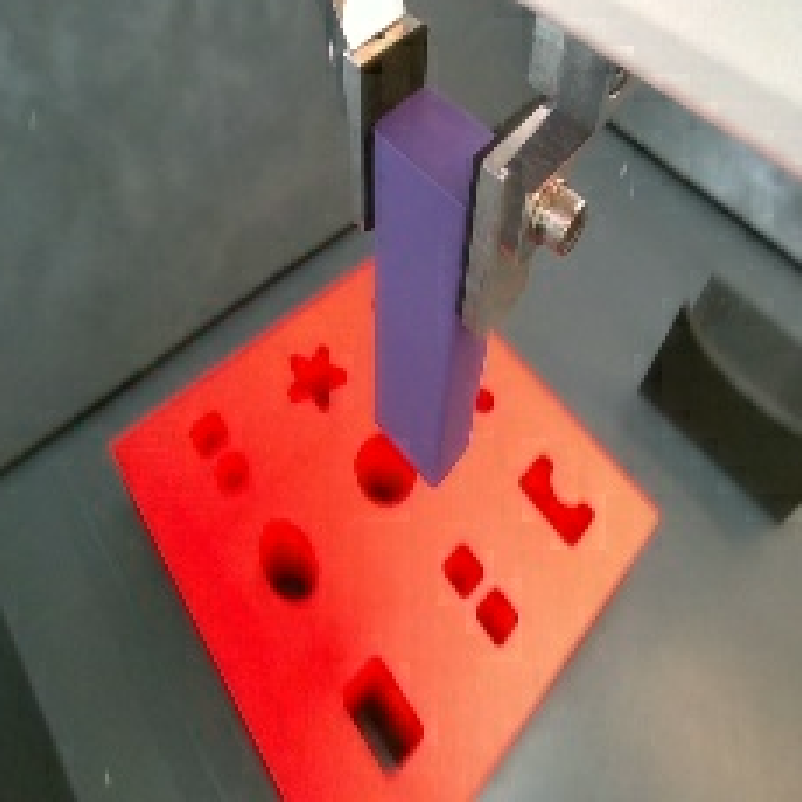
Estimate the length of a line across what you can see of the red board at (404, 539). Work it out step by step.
True size ≈ 22.7 cm
Endpoints: (223, 667), (572, 421)
Size in the image = √((572 - 223)² + (667 - 421)²) = 427 px
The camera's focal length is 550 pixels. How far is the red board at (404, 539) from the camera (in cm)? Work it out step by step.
Distance = focal length × true size / size in the image = 550 × 22.7 / 427 = 29.2 cm
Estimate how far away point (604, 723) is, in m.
0.310
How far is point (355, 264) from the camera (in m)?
0.471
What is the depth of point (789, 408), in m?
0.432
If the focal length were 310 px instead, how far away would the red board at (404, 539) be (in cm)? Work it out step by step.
Distance = focal length × true size / size in the image = 310 × 22.7 / 427 = 16.5 cm
